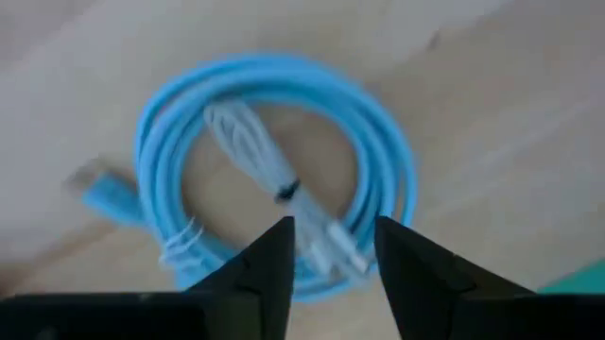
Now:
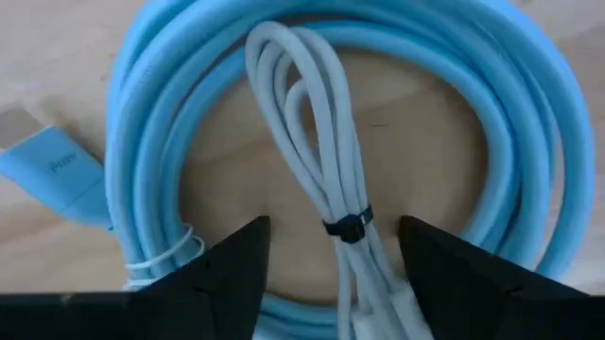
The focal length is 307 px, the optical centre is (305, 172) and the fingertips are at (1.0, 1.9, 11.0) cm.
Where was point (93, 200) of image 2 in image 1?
[132, 210]
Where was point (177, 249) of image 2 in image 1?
[187, 230]
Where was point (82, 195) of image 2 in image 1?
[126, 208]
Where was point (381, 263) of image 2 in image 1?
[315, 208]
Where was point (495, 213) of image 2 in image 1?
[366, 183]
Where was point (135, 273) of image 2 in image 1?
[166, 249]
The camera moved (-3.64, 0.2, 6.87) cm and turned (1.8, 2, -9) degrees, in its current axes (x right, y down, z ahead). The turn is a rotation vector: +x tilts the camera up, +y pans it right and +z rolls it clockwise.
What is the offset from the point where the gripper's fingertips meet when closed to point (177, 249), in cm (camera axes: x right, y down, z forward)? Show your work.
Same point in image 1: (187, 230)
Lens distortion: small
Corrected for the turn = (187, 230) rotated by (-1.8, -2, 9) degrees = (165, 220)
Parallax in y = 220 − 249 = -29 px
Pixels from centre = 220 − 172 = 48 px
Depth = (focal length × move down − pixels from centre × move ahead) / parallax = (307 × 0.2 − 48 × 6.87) / (-29) = (61.4 − 329.76) / (-29) = -268.36 / (-29) = 9.3 cm
Right of the camera = (x − centre x) × depth / focal length = (177 − 305) × 9.3 / 307 = -3.9 cm
Down from the camera = (y − centre y) × depth / focal length = (249 − 172) × 9.3 / 307 = 2.3 cm
Offset = (right, down, depth) − fingertips = (-3.9, 2.3, 9.3) − (1.0, 1.9, 11.0) = (-4.9, 0.4, -1.7) cm
Between the fingers? maybe
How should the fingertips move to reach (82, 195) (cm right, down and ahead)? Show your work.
Same point in image 1: (126, 208)
Lens distortion: small
Corrected for the turn = (126, 208) rotated by (-1.8, -2, 9) degrees = (107, 189)
Parallax in x = 107 − 82 = 25 px
Pixels from centre = 107 − 305 = -198 px
Depth = (focal length × move right − pixels from centre × move ahead) / parallax = (307 × (-3.64) − (-198) × 6.87) / 25 = (-1117.48 − (-1360.26)) / 25 = 242.78 / 25 = 9.7 cm
Right of the camera = (x − centre x) × depth / focal length = (82 − 305) × 9.7 / 307 = -7.0 cm
Down from the camera = (y − centre y) × depth / focal length = (195 − 172) × 9.7 / 307 = 0.7 cm
Offset = (right, down, depth) − fingertips = (-7.0, 0.7, 9.7) − (1.0, 1.9, 11.0) = (-8.0, -1.2, -1.3) cm
Between the fingers? no
